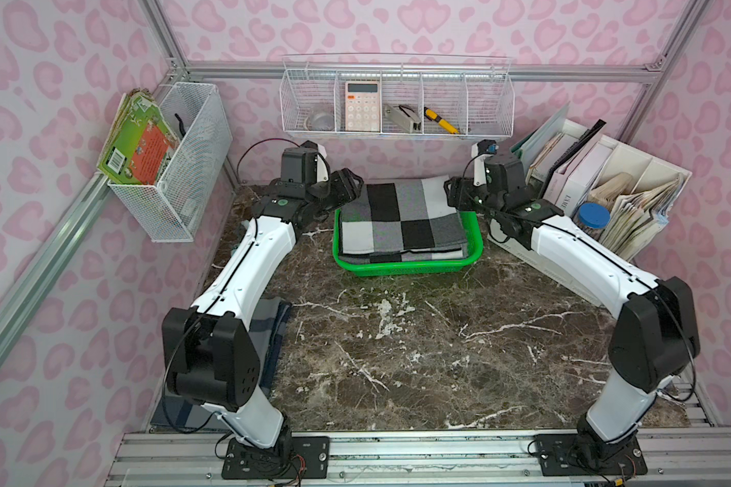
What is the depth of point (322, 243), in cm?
108.8
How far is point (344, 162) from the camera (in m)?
1.215
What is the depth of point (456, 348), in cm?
89.0
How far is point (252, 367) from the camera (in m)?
0.489
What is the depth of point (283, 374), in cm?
85.7
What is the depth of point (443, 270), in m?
0.996
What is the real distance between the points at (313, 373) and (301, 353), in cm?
5.7
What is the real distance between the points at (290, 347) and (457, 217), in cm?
52.0
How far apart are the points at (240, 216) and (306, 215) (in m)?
0.607
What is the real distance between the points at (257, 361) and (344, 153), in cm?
79.1
